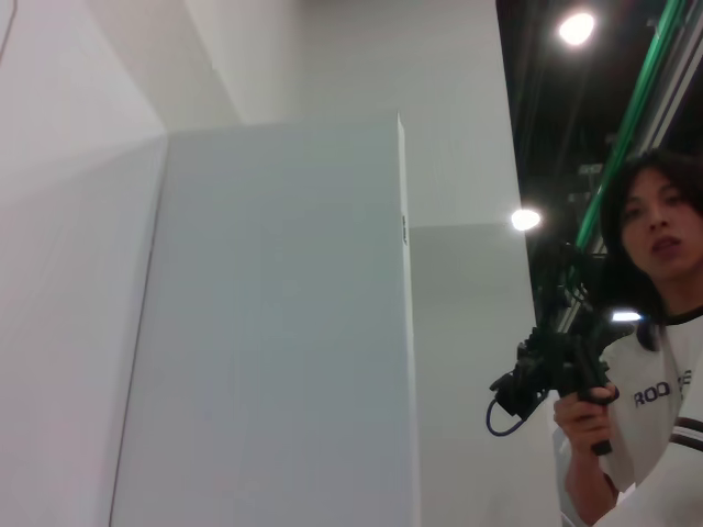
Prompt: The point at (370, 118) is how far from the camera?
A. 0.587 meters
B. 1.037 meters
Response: B

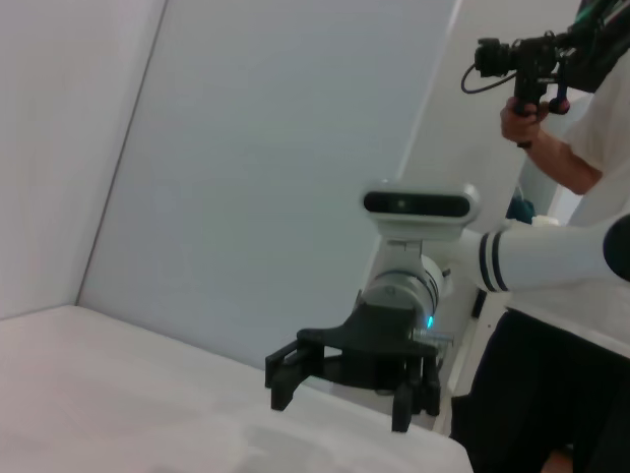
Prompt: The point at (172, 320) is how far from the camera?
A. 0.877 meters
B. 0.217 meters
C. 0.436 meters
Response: A

